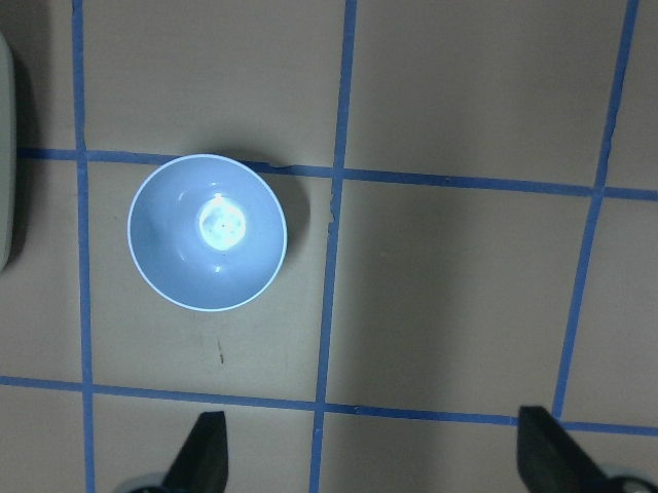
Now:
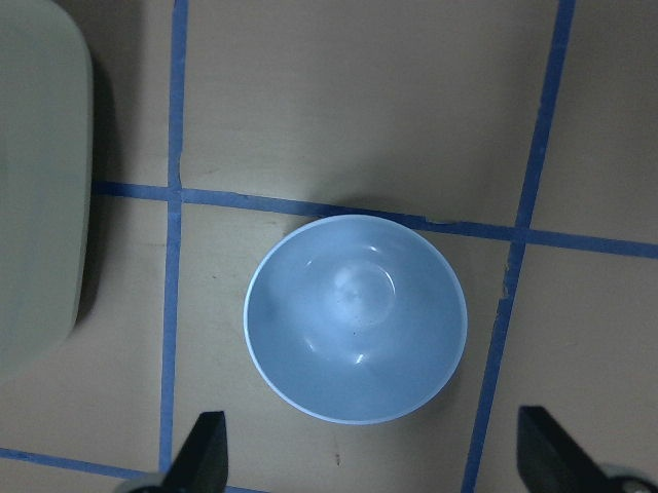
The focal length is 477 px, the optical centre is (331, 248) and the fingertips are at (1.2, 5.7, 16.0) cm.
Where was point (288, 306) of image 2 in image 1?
[168, 232]
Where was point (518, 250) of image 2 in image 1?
[338, 184]
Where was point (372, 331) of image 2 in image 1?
[232, 248]
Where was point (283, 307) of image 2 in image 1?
[163, 233]
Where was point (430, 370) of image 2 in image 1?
[268, 268]
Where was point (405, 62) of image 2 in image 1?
[242, 48]
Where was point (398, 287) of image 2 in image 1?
[246, 213]
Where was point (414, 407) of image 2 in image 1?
[259, 292]
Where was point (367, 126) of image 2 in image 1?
[220, 97]
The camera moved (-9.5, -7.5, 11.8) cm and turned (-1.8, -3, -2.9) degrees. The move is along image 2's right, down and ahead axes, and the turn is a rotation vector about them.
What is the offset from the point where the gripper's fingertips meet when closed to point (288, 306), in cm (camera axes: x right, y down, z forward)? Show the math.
In image 1: (168, 232)
Lens distortion: small
With the camera's turn undone = (168, 232) rotated by (1.8, 3, 2.9) degrees = (197, 210)
Shift in y = 210 − 306 = -96 px
Pixels from centre = 210 − 248 = -38 px
Depth = (focal length × move down − pixels from centre × move ahead) ÷ shift = (477 × (-7.5) − (-38) × 11.8) ÷ (-96) = (-3577.5 − (-448.4)) ÷ (-96) = -3129.1 ÷ (-96) = 32.6 cm
Right of the camera = (x − centre x) × depth ÷ focal length = (288 − 331) × 32.6 ÷ 477 = -2.9 cm
Down from the camera = (y − centre y) × depth ÷ focal length = (306 − 248) × 32.6 ÷ 477 = 4.0 cm
Offset = (right, down, depth) − fingertips = (-2.9, 4.0, 32.6) − (1.2, 5.7, 16.0) = (-4.1, -1.7, 16.6) cm
Between the fingers? no
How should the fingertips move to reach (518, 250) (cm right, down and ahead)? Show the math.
In image 1: (338, 184)
Lens distortion: small
With the camera's turn undone = (338, 184) rotated by (1.8, 3, 2.9) degrees = (367, 170)
Shift in x = 367 − 518 = -151 px
Pixels from centre = 367 − 331 = 36 px
Depth = (focal length × move right − pixels from centre × move ahead) ÷ shift = (477 × (-9.5) − 36 × 11.8) ÷ (-151) = (-4531.5 − 424.8) ÷ (-151) = -4956.3 ÷ (-151) = 32.8 cm
Right of the camera = (x − centre x) × depth ÷ focal length = (518 − 331) × 32.8 ÷ 477 = 12.9 cm
Down from the camera = (y − centre y) × depth ÷ focal length = (250 − 248) × 32.8 ÷ 477 = 0.1 cm
Offset = (right, down, depth) − fingertips = (12.9, 0.1, 32.8) − (1.2, 5.7, 16.0) = (11.7, -5.6, 16.8) cm
Between the fingers? no
